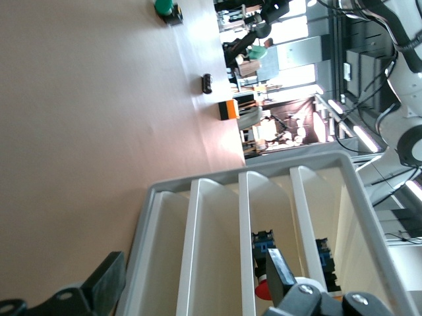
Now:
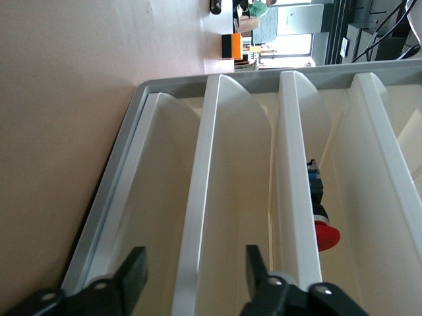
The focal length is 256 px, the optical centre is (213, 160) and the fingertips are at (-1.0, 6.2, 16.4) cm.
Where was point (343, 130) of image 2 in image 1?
[292, 204]
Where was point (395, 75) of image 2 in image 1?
[320, 164]
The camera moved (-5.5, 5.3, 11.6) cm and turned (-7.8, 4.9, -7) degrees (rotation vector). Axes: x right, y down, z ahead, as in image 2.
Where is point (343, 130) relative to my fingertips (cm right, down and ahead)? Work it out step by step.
Same point in image 1: (292, 204)
Lens distortion: small
Without the rotation = (292, 204) rotated by (7.8, -4.9, 7) degrees = (264, 176)
Parallax in x = 264 - 343 = -79 px
Pixels from centre = 264 - 213 = 51 px
Depth = (focal length * move right - pixels from centre * move ahead) / parallax = (256 * (-5.5) - 51 * 11.6) / (-79) = (-1408 - 591.6) / (-79) = -1999.6 / (-79) = 25.3 cm
Right of the camera ~ 13.0 cm
Down from the camera ~ -3.1 cm
Offset = (right, down, depth) - fingertips = (13.0, -3.1, 25.3) - (-1.0, 6.2, 16.4) = (14.0, -9.3, 8.9) cm
Between the fingers? no
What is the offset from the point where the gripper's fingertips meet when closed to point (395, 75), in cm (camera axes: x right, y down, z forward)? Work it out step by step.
Same point in image 1: (320, 164)
Lens distortion: small
Without the rotation = (320, 164) rotated by (7.8, -4.9, 7) degrees = (296, 141)
Parallax in x = 296 - 395 = -99 px
Pixels from centre = 296 - 213 = 83 px
Depth = (focal length * move right - pixels from centre * move ahead) / parallax = (256 * (-5.5) - 83 * 11.6) / (-99) = (-1408 - 962.8) / (-99) = -2370.8 / (-99) = 23.9 cm
Right of the camera ~ 17.3 cm
Down from the camera ~ -8.1 cm
Offset = (right, down, depth) - fingertips = (17.3, -8.1, 23.9) - (-1.0, 6.2, 16.4) = (18.3, -14.3, 7.5) cm
Between the fingers? no
